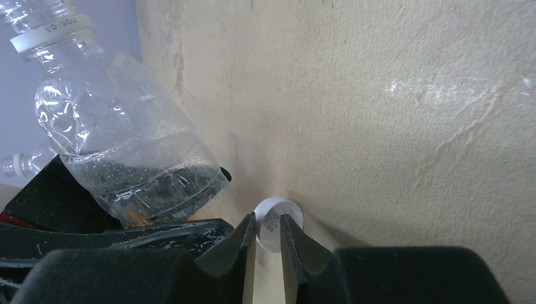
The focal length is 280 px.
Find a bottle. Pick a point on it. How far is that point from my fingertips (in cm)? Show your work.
Where the fingertips would meet: at (268, 223), depth ≈ 14.6 cm
Bottle: at (136, 156), depth ≈ 13.5 cm
Ahead = object depth - fingertip depth = 13.5 - 14.6 = -1.1 cm
Right of the fingertips ≈ -6.5 cm
Down from the fingertips ≈ -3.5 cm
Straight-line distance = √(ahead² + right² + down²) = √((-1.1)² + (-6.5)² + (-3.5)²) = 7.5 cm
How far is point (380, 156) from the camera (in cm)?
11.1
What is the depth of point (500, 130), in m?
0.076
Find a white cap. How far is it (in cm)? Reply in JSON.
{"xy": [274, 207], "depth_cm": 15.4}
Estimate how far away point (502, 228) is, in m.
0.079
